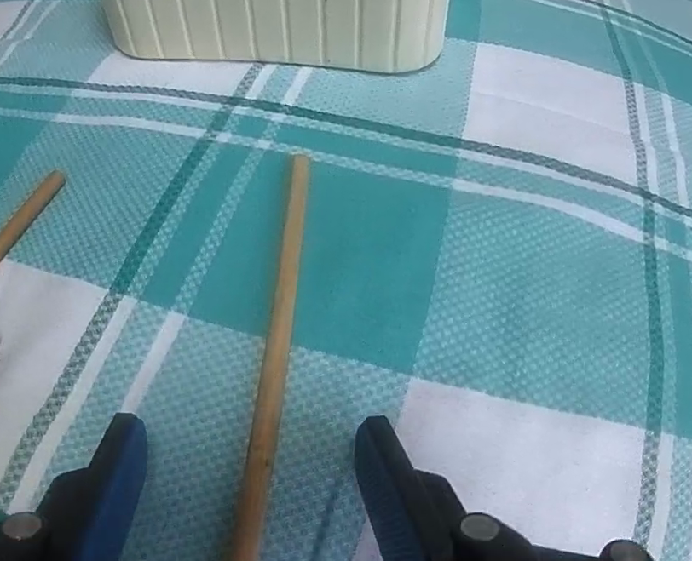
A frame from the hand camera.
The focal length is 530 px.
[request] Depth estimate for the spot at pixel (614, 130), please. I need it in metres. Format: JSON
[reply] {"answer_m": 0.200}
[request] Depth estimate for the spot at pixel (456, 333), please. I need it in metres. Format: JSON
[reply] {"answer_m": 0.147}
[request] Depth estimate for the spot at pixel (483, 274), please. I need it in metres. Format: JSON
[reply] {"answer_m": 0.158}
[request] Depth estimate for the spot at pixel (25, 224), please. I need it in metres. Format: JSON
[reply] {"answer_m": 0.159}
